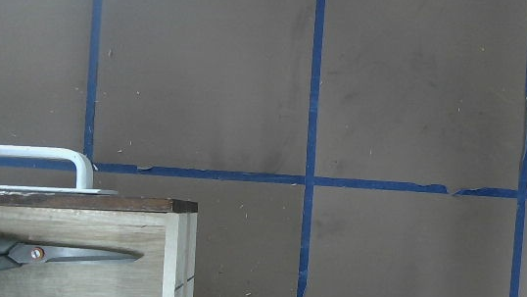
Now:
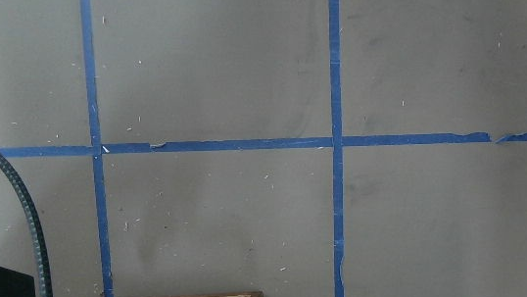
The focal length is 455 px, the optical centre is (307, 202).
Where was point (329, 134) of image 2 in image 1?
[303, 173]
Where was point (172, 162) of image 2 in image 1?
[156, 185]
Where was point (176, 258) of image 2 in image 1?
hidden
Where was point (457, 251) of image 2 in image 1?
[412, 291]
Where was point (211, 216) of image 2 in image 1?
hidden
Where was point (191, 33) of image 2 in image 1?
[187, 72]
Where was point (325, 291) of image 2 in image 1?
out of view
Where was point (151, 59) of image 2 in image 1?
[148, 91]
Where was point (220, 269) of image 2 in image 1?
hidden
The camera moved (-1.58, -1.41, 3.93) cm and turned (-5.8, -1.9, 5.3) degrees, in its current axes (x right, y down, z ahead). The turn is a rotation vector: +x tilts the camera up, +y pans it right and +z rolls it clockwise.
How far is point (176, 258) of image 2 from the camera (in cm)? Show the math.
Same point in image 1: hidden, so can't triangulate
Depth by eye ~ 47.3 cm
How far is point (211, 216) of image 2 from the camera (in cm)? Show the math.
Same point in image 1: hidden, so can't triangulate
Depth by eye ~ 46.6 cm
